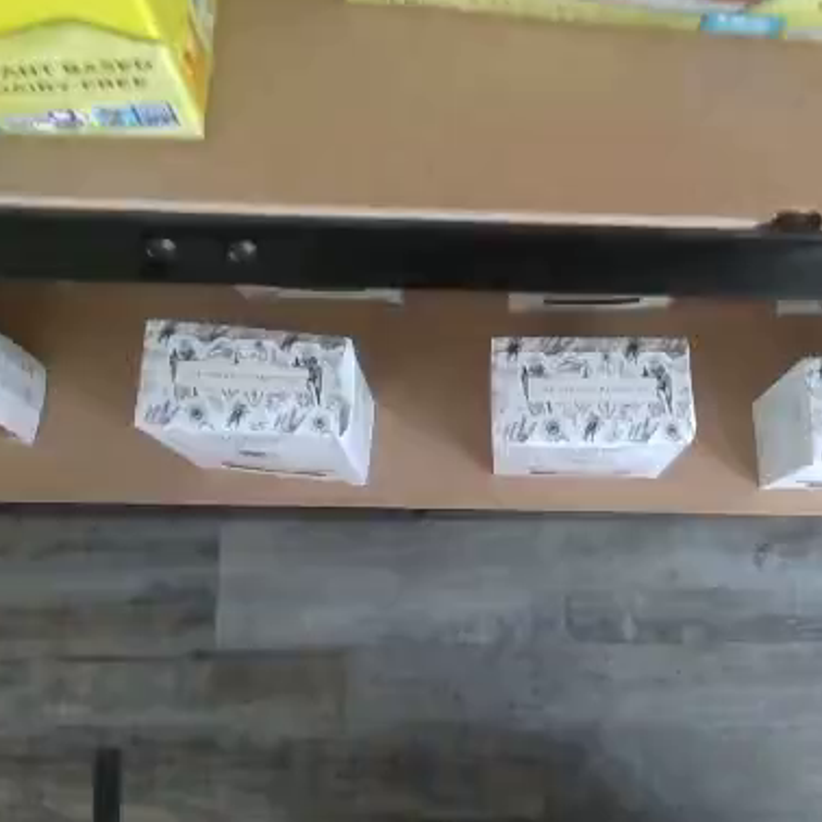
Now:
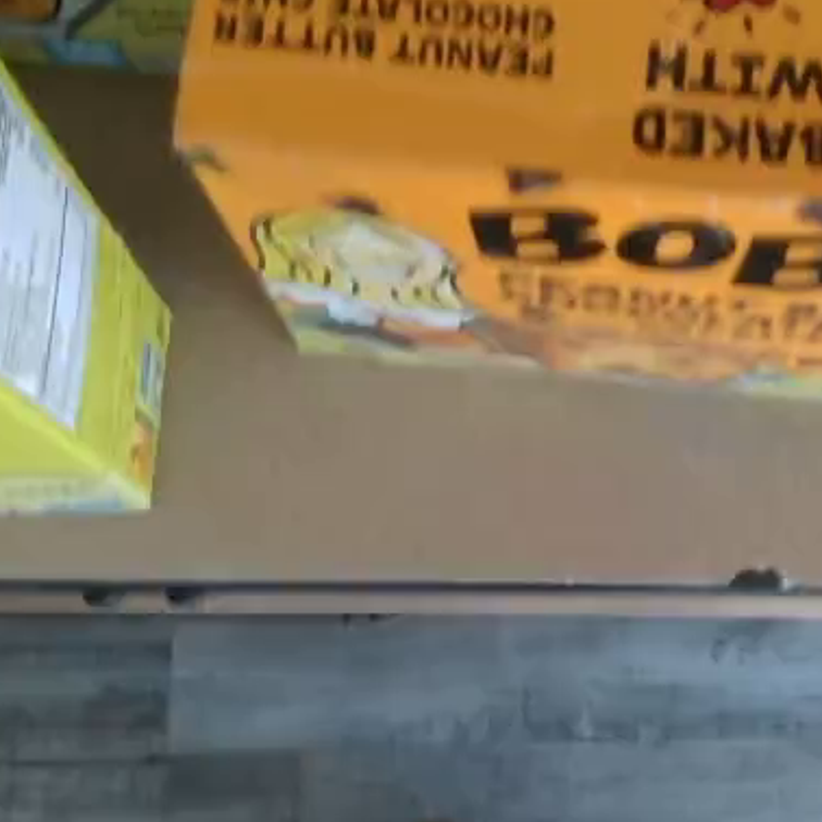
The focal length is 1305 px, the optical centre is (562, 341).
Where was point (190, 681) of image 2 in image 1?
[238, 581]
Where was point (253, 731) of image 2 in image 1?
[299, 629]
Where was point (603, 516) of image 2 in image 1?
[645, 157]
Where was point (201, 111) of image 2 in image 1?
out of view
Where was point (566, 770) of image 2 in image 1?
[609, 672]
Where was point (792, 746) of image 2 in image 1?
out of view
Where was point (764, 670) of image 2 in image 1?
[808, 576]
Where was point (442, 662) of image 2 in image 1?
[485, 564]
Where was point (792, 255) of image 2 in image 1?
out of view
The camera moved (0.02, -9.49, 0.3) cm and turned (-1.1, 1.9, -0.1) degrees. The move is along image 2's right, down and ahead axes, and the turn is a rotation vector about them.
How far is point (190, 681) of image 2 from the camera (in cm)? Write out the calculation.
Same point in image 1: (238, 581)
Lens distortion: small
Corrected for the turn = (238, 581) rotated by (1.1, -1.9, 0.1) degrees = (192, 557)
Shift in y = 557 − 681 = -124 px
Pixels from centre = 557 − 341 = 216 px
Depth = (focal length × move down − pixels from centre × move ahead) ÷ shift = (1305 × (-9.49) − 216 × 0.3) ÷ (-124) = (-12384.45 − 64.8) ÷ (-124) = -12449.25 ÷ (-124) = 100.4 cm
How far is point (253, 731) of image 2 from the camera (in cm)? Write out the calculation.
Same point in image 1: (299, 629)
Lens distortion: small
Corrected for the turn = (299, 629) rotated by (1.1, -1.9, 0.1) degrees = (254, 604)
Shift in y = 604 − 731 = -127 px
Pixels from centre = 604 − 341 = 263 px
Depth = (focal length × move down − pixels from centre × move ahead) ÷ shift = (1305 × (-9.49) − 263 × 0.3) ÷ (-127) = (-12384.45 − 78.9) ÷ (-127) = -12463.35 ÷ (-127) = 98.1 cm
